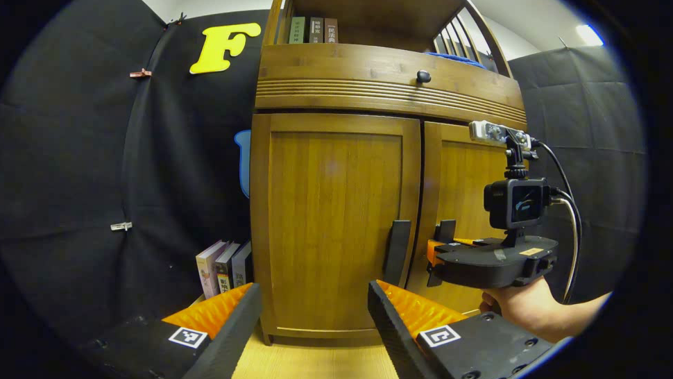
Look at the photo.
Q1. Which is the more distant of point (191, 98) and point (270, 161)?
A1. Point (191, 98) is further away.

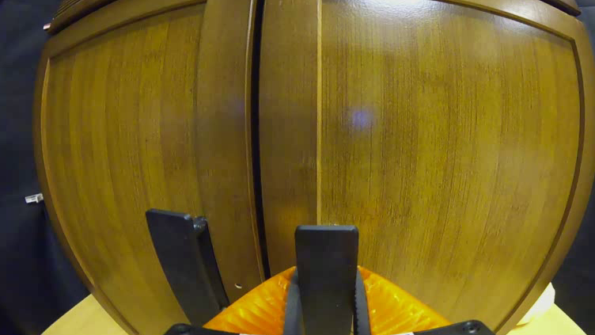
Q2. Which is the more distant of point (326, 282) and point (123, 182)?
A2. Point (123, 182) is further away.

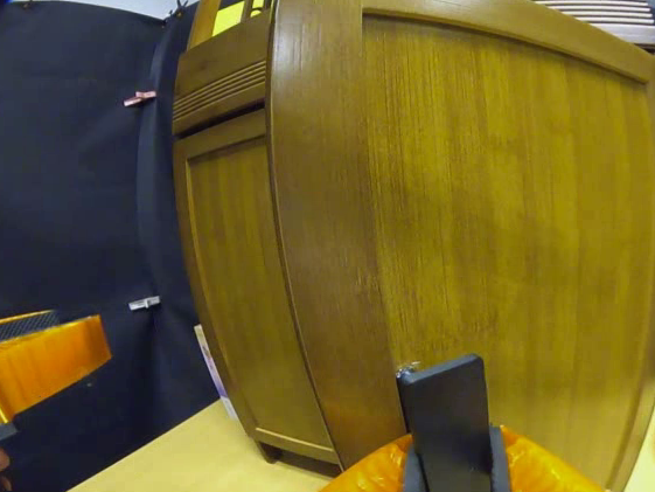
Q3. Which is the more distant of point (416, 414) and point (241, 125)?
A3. Point (241, 125) is further away.

